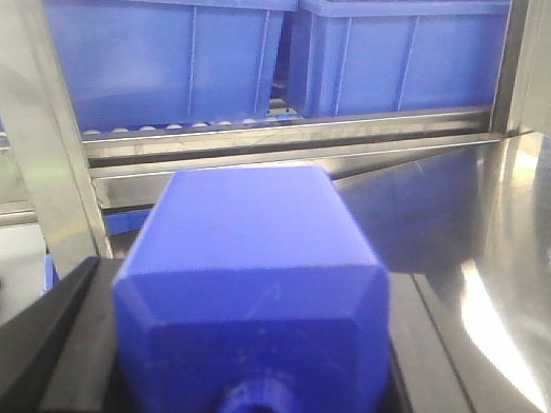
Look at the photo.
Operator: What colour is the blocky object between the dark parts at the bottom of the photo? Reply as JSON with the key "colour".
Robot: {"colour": "blue"}
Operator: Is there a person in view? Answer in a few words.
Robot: No, nobody is in view.
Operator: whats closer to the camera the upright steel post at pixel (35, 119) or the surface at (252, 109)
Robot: The upright steel post at pixel (35, 119)
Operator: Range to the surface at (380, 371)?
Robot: 8.6 cm
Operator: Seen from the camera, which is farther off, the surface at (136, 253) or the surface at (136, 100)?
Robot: The surface at (136, 100)
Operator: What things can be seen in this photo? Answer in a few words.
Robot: Blue bins, metal shelving, a blocky blue object, dark parts beside it, a shiny surface
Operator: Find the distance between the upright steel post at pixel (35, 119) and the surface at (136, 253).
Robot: 45.9 cm
